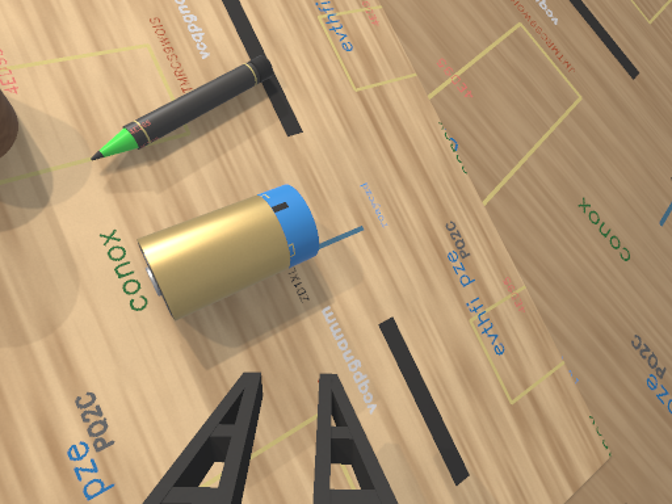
160 mm — is the spot at pixel (658, 399) closer than that to the camera?
Answer:
No
Please determine how far apart the pen located at (187, 108) and the battery located at (229, 250) are. Give it in mm. No need to be exact.
Answer:
73 mm
How far is the battery located at (229, 250) from where the picture was taken, in mm? No need to be exact.
Answer:
147 mm
More than 100 mm between the camera and the pen located at (187, 108)?
Answer:
Yes
Say the depth of the spot at pixel (184, 253). Give it in mm. No need to be exact.
Answer:
141 mm
How much farther away does the spot at pixel (559, 21) sit than the spot at pixel (378, 395), in mm? No need to be exact.
Answer:
113 mm
how far away is the spot at pixel (394, 235) from the camera in this shot
Give it in mm. No need to be exact.
Answer:
210 mm
